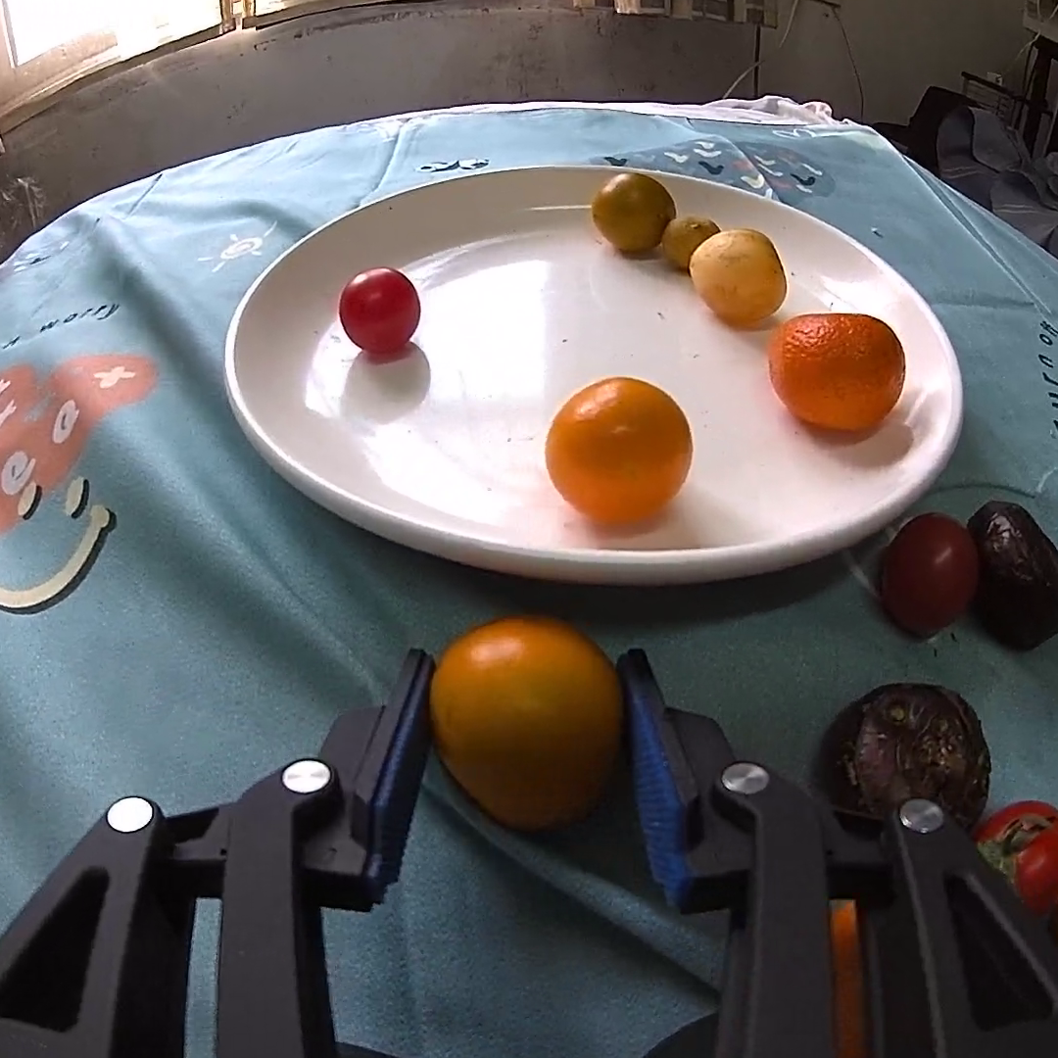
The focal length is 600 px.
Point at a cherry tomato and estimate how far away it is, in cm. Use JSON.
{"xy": [378, 303], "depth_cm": 19.3}
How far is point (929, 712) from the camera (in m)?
0.10
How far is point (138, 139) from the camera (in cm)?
71.7
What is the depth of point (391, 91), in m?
0.81
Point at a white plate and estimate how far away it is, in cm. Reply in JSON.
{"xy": [422, 449], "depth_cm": 17.7}
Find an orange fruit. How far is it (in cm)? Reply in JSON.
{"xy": [618, 449], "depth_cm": 13.5}
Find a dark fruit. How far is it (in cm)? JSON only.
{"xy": [1032, 594], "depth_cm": 11.0}
